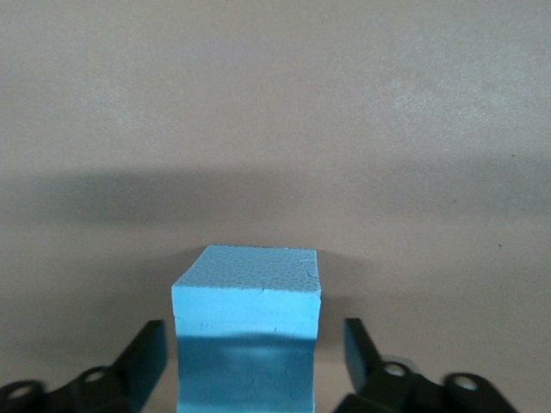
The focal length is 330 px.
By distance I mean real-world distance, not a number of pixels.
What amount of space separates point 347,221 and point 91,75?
0.152m

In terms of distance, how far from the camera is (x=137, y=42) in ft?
0.544

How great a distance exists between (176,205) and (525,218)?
18.3cm

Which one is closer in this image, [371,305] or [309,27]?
[309,27]

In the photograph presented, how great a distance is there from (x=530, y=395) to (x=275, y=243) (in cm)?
16.7

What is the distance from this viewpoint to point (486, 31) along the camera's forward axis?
155 mm

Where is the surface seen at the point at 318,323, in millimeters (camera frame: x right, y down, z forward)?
(23, 65, 187)

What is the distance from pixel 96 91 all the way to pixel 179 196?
0.068 m

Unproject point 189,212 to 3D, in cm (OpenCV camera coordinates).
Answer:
(-4.7, 0.3, 18.0)

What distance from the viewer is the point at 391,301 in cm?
18.2

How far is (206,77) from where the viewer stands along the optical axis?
167mm

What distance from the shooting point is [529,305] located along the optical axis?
0.582ft

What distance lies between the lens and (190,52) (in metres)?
0.165

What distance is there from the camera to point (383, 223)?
17.4 centimetres

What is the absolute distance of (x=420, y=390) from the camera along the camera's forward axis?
101 mm

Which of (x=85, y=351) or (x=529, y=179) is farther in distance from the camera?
(x=85, y=351)
